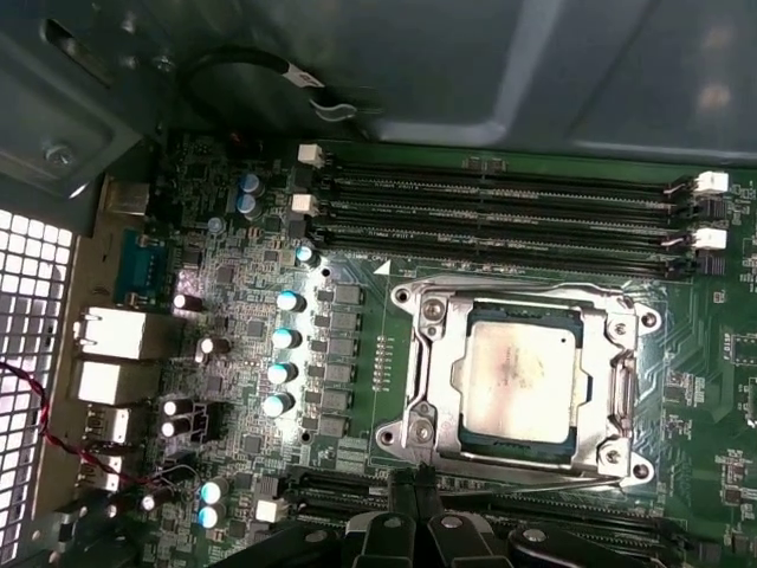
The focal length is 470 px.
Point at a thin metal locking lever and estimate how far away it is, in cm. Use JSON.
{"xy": [556, 484], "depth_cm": 17.2}
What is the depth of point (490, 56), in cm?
13.9
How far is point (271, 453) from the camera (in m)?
0.19
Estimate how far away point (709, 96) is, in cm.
14.1
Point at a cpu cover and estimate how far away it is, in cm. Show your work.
Location: (431, 382)
Edges: (407, 376), (635, 392)
Apparent size = sqrt((635 - 407)^2 + (392 - 376)^2) = 229 px
Physical size ≈ 8.4 cm
Depth = focal length * physical size / apparent size = 470 * 8.4 / 229 = 17.2 cm
